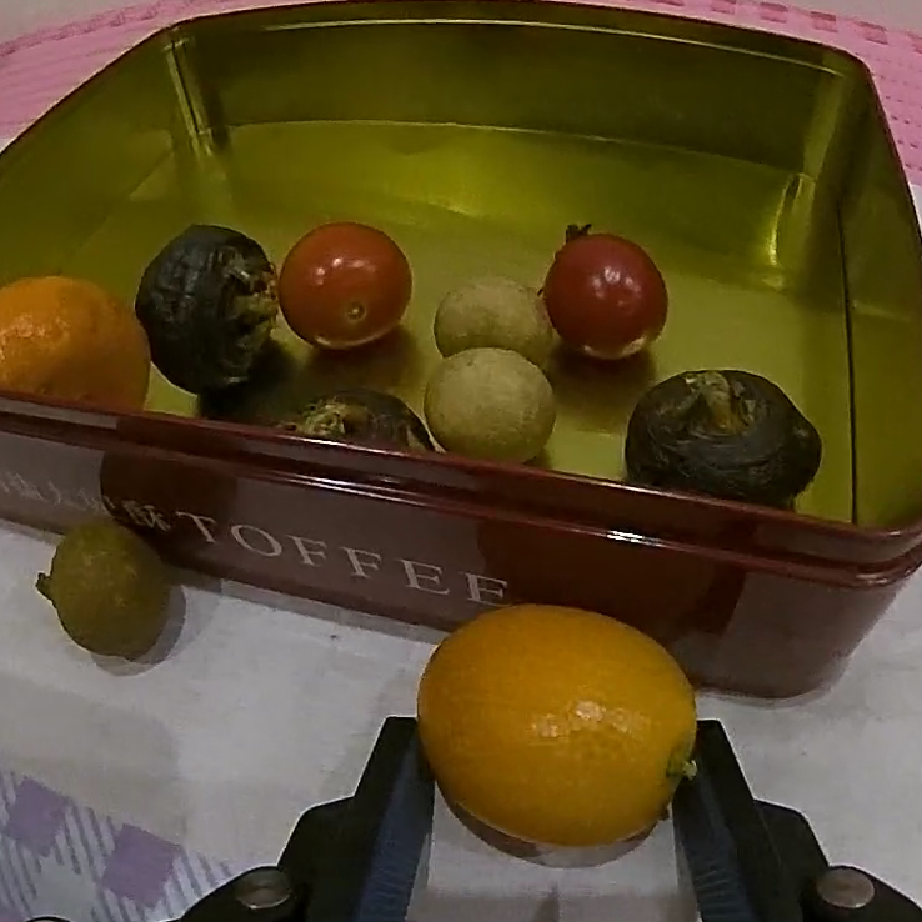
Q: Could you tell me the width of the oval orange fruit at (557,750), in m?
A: 0.040
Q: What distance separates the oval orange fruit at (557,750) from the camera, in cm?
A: 9.8
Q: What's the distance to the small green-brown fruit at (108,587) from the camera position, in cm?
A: 12.2
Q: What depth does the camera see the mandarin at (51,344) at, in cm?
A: 11.9
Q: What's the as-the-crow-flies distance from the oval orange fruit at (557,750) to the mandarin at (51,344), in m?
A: 0.116
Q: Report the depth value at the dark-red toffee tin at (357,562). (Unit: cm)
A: 12.3
